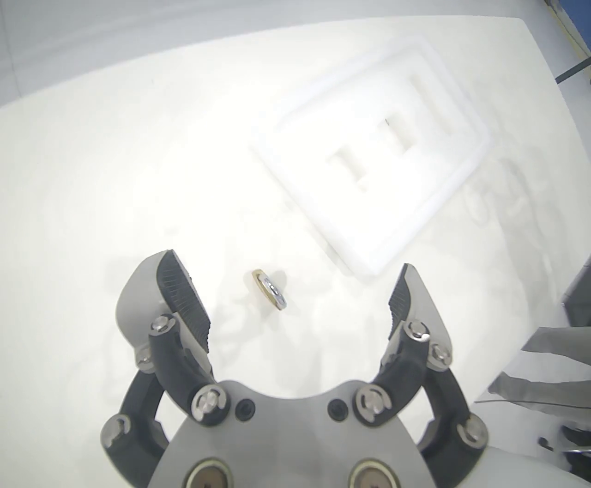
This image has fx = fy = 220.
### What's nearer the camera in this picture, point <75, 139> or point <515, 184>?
point <75, 139>

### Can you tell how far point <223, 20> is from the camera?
~25.3 cm

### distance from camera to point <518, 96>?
~40.2 cm

